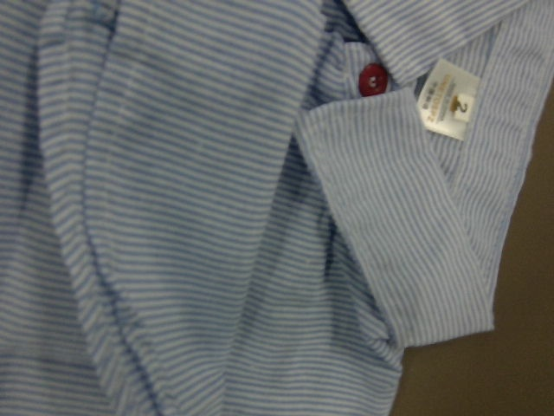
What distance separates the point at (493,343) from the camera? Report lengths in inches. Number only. 7.4
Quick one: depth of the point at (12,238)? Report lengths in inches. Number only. 4.7
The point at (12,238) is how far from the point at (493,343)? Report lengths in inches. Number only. 7.9
